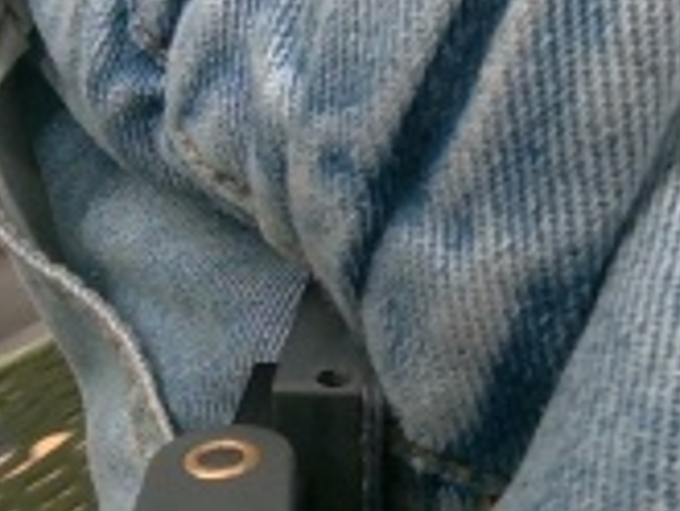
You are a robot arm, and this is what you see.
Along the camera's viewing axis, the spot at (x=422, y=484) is 8.0 centimeters out.
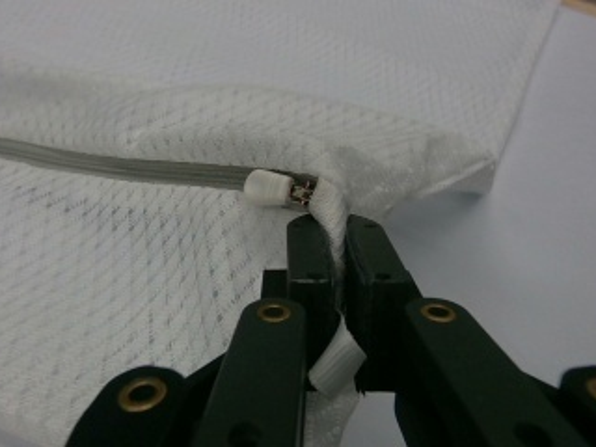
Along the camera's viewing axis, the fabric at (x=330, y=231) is 10.0 centimeters out.
